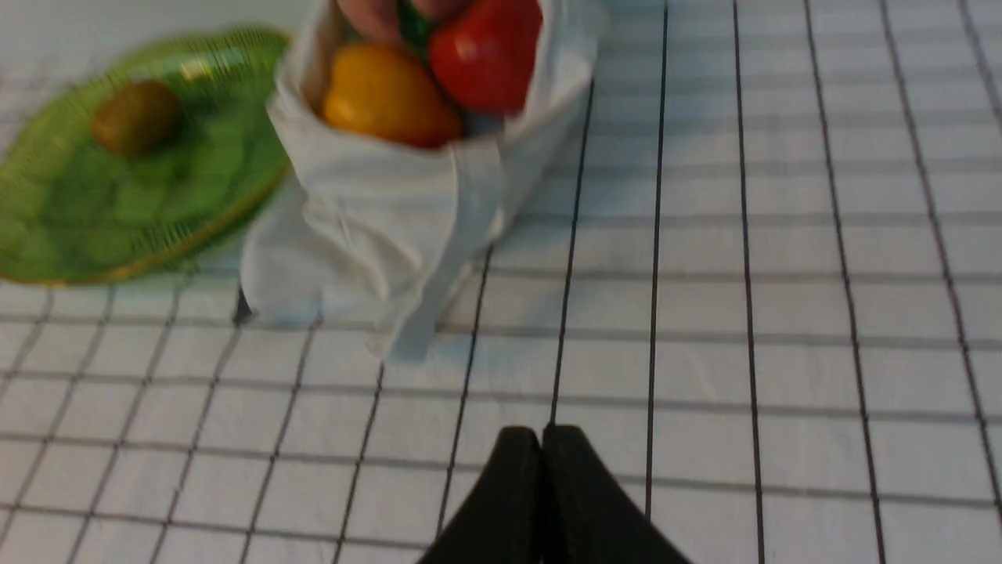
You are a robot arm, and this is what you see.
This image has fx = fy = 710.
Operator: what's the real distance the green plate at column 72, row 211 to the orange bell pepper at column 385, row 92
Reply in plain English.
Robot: They're about 27.0 cm apart.
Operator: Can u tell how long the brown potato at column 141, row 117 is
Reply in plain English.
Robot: Somewhere around 6.2 cm.
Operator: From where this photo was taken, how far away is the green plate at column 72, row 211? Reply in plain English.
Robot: That's 50.8 cm.
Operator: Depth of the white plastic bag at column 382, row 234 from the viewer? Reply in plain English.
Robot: That's 41.2 cm.
